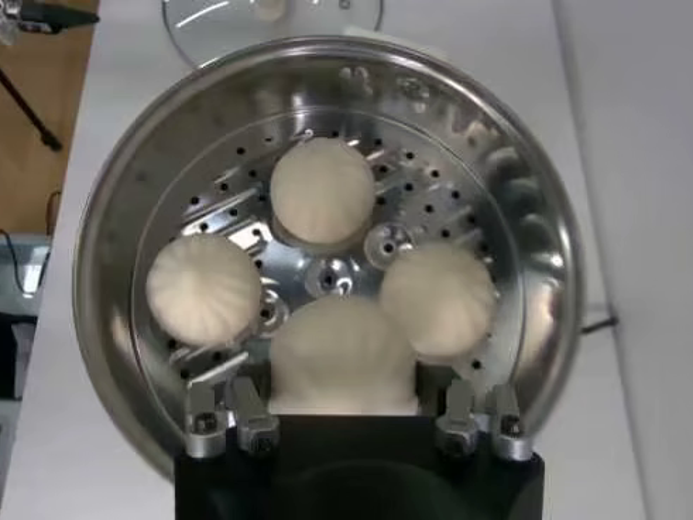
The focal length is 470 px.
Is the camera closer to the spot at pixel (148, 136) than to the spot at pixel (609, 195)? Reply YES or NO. YES.
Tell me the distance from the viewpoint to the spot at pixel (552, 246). Approx. 288 millimetres.
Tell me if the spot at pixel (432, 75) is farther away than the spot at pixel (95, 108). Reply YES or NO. NO.
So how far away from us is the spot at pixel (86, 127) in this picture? Approx. 531 millimetres.
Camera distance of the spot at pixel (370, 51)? Approx. 319 millimetres.
